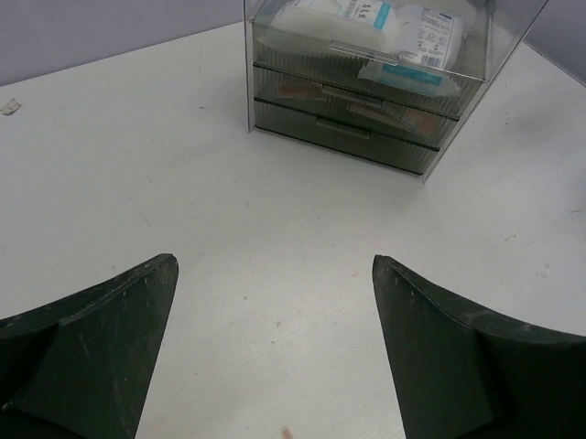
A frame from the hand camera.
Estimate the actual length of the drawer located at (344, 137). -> 9.2 inches.
